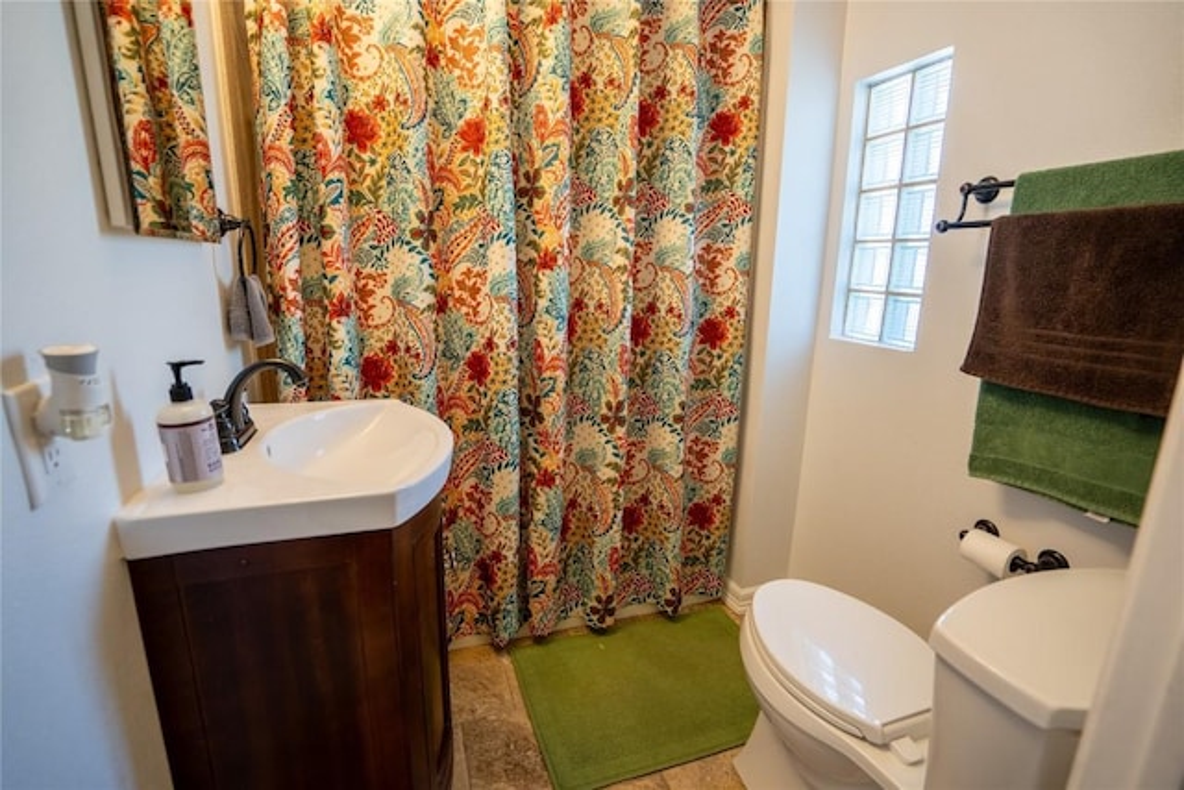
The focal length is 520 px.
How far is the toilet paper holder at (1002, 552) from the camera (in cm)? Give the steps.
Edges: (963, 528), (1057, 570)
Real span ≈ 23.0 cm
Span in the image = √((1057 − 963)² + (570 − 528)²) = 103 px
Depth = focal length × real span ÷ span in the image = 520 × 23.0 ÷ 103 = 116.1 cm
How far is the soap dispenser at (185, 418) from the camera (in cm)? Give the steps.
Edges: (172, 361), (200, 490)
Real span ≈ 20.4 cm
Span in the image = √((200 − 172)² + (490 − 361)²) = 132 px
Depth = focal length × real span ÷ span in the image = 520 × 20.4 ÷ 132 = 80.4 cm
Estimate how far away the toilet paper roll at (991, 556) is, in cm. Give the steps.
Edges: (959, 540), (1011, 572)
Real span ≈ 14.3 cm
Span in the image = √((1011 − 959)² + (572 − 540)²) = 61 px
Depth = focal length × real span ÷ span in the image = 520 × 14.3 ÷ 61 = 121.9 cm
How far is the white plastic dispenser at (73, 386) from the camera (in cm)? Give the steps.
Edges: (73, 344), (73, 440)
Real span ≈ 10.9 cm
Span in the image = 440 − 344 = 96 px
Depth = focal length × real span ÷ span in the image = 520 × 10.9 ÷ 96 = 59.0 cm
